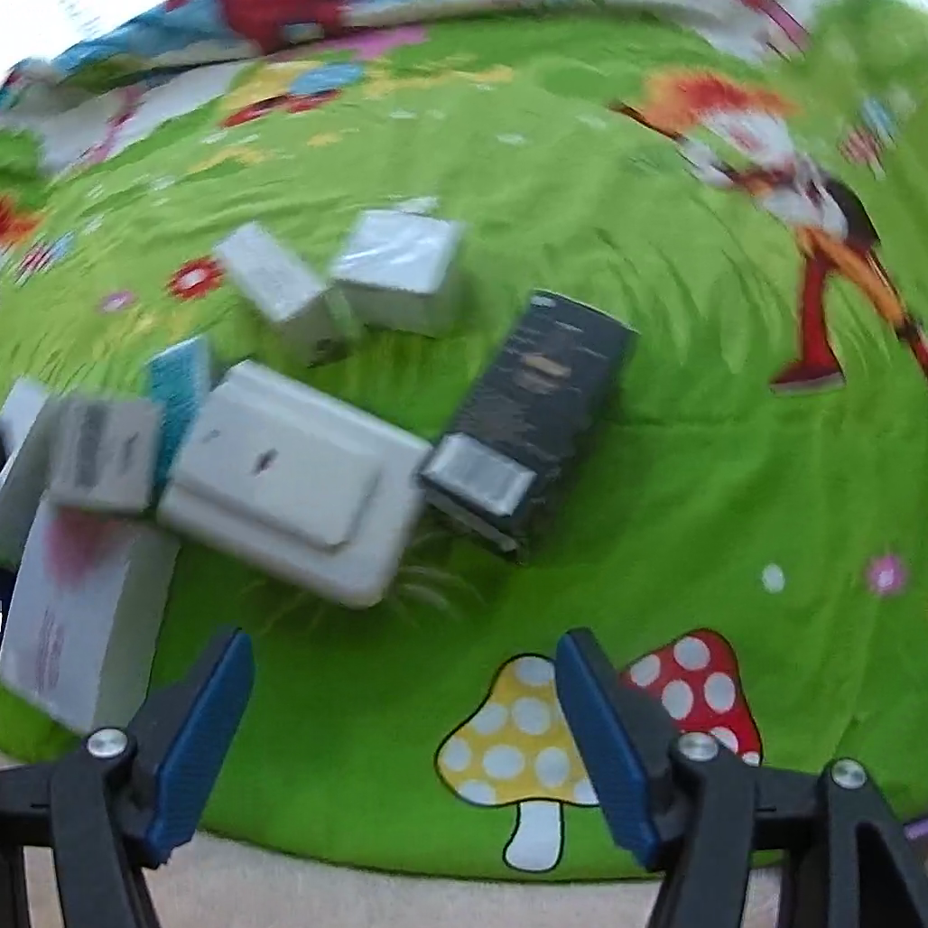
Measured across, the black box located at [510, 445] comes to 4 cm.
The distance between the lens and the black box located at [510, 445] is 16 cm.
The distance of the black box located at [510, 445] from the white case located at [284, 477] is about 7 cm.
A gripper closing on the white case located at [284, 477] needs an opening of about 8 cm.
